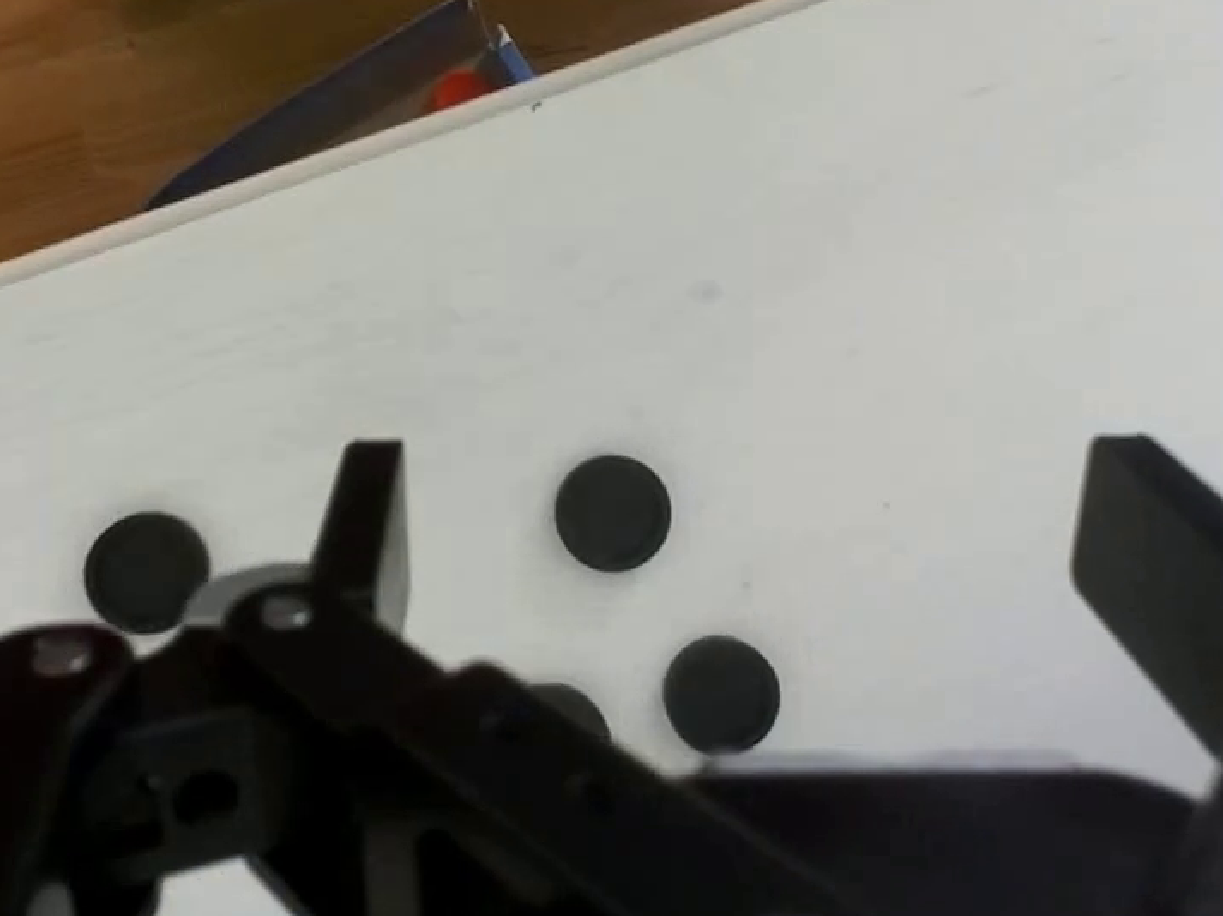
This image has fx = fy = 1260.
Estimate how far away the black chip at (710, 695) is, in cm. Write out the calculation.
Physical size ≈ 3.2 cm
Endpoints: (662, 695), (779, 695)
Size in the image = 779 - 662 = 117 px
Depth = focal length × physical size / size in the image = 1260 × 3.2 / 117 = 34.5 cm
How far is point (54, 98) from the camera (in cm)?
94.1
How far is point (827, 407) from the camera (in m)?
0.350
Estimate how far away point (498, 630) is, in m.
0.343
